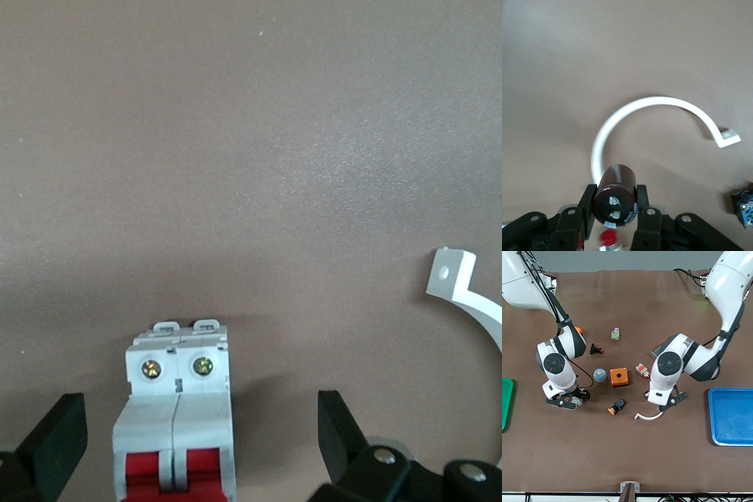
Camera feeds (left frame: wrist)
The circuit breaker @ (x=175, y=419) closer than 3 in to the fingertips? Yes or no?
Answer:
Yes
